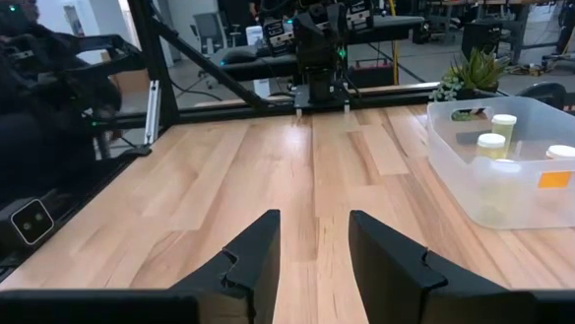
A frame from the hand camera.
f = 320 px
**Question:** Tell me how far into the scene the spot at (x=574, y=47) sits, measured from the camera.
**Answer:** Around 385.0 centimeters.

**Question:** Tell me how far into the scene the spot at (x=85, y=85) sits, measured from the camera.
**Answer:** Around 76.2 centimeters.

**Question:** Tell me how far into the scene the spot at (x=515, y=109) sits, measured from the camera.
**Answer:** Around 45.1 centimeters.

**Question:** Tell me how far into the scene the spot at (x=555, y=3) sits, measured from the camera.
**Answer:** Around 385.3 centimeters.

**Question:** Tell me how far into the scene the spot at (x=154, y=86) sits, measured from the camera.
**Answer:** Around 72.5 centimeters.

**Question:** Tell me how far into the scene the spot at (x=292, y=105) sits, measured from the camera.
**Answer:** Around 74.7 centimeters.

